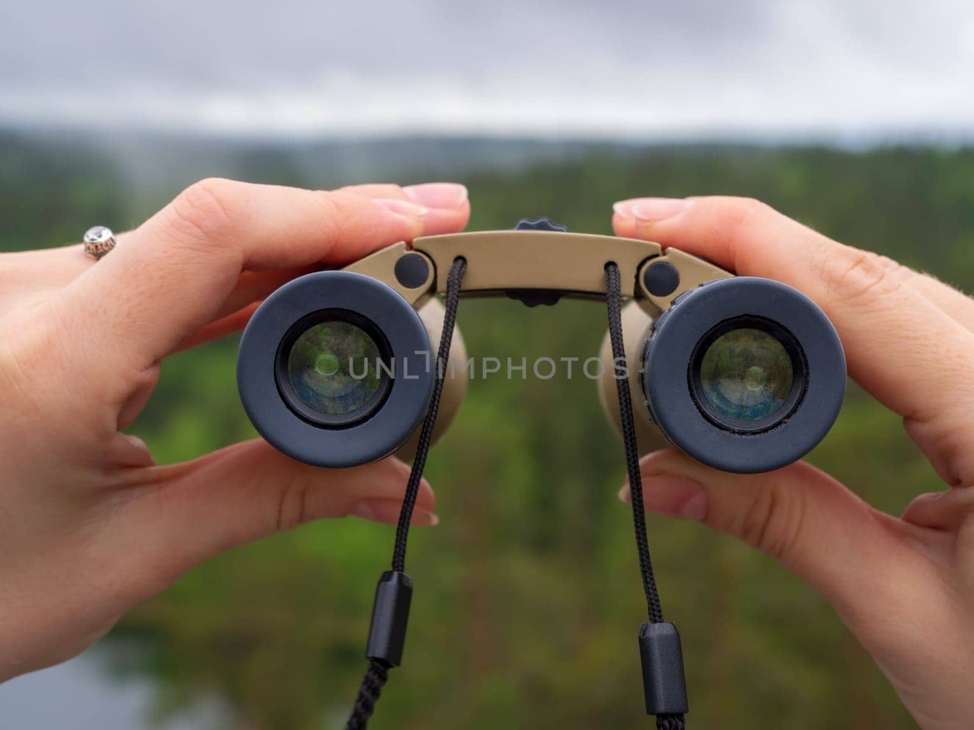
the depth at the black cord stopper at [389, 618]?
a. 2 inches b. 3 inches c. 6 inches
c
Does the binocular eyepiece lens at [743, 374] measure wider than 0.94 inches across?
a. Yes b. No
a
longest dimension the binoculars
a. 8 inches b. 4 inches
b
